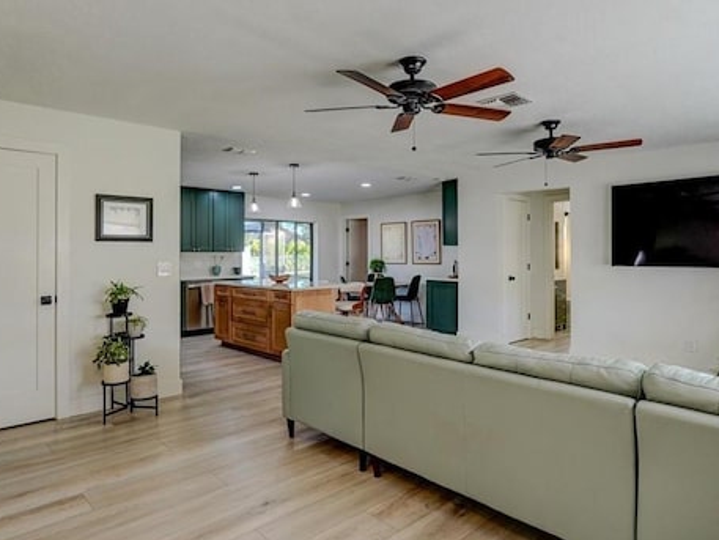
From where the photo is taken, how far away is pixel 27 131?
355 cm

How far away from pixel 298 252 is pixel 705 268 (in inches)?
279

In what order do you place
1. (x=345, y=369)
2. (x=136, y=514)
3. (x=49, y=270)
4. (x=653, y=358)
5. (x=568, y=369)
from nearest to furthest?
(x=568, y=369) → (x=136, y=514) → (x=345, y=369) → (x=49, y=270) → (x=653, y=358)

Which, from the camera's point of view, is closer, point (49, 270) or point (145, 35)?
point (145, 35)

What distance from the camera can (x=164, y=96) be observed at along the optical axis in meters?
3.33

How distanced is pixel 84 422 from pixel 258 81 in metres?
2.87

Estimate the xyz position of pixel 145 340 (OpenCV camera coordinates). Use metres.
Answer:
(-1.86, 0.61, 4.20)

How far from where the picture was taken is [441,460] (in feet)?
8.05

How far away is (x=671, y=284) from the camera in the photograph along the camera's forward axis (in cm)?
513

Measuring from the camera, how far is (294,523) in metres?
2.36

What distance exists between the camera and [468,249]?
22.4 feet

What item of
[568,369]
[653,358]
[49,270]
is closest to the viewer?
[568,369]

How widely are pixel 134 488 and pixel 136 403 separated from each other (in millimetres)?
1507

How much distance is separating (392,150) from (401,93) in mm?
2559

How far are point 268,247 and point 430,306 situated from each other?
148 inches

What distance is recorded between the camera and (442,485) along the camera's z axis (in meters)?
2.47

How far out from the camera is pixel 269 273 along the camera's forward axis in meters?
9.61

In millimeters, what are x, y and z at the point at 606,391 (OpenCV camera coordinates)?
(969, 472, 1931)

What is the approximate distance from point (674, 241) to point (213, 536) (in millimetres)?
4976

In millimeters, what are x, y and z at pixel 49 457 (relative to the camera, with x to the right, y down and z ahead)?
(-1961, 1178, 3089)

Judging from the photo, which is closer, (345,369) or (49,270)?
(345,369)

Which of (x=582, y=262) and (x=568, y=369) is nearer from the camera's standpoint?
(x=568, y=369)

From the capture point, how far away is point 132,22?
7.39ft
